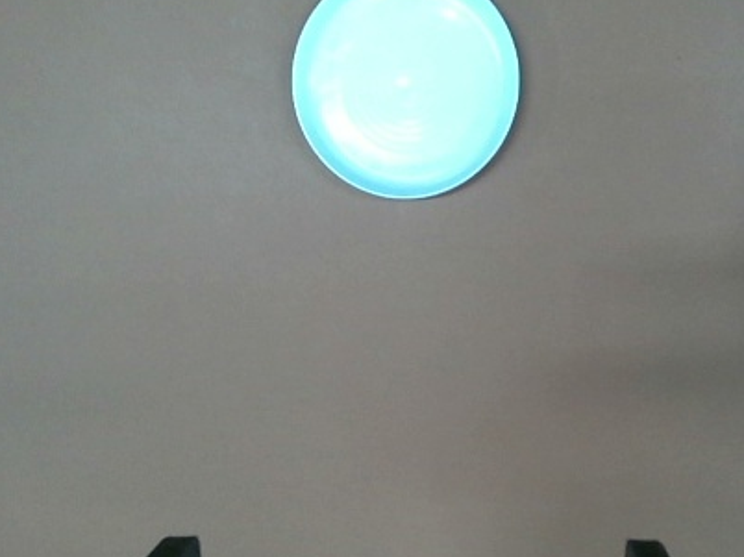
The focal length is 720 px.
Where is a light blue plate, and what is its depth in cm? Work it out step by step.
Position in the image: (404, 71)
Opposite edges: (293, 81), (519, 81)
Apparent span = 519 - 293 = 226 px
True span: about 18.4 cm
Distance from the camera = focal length * true span / apparent span = 720 * 18.4 / 226 = 58.6 cm
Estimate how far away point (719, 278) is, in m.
0.605
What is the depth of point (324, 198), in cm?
61.5
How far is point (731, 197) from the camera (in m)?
0.593
